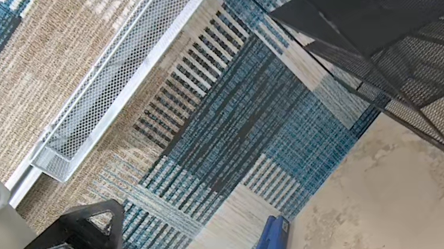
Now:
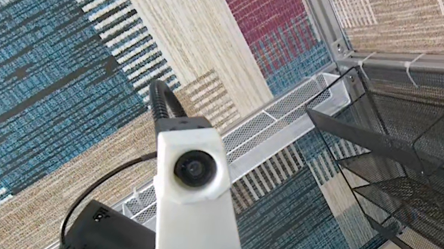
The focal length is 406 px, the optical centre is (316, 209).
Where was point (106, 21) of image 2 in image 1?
out of view
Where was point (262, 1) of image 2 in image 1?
out of view
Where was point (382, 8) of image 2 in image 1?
out of view
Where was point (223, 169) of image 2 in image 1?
moved
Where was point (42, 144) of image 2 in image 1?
out of view
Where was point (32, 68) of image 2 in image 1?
out of view
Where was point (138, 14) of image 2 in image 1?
out of view
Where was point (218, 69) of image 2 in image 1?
out of view
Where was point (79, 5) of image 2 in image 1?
out of view
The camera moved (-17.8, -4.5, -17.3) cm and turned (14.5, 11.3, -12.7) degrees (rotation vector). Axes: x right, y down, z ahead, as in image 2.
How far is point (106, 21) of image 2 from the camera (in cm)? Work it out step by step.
Match in image 1: out of view, so can't triangulate
Depth ≈ 65.2 cm
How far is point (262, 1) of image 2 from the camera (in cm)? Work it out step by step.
Match in image 1: out of view, so can't triangulate
Depth ≈ 74.5 cm
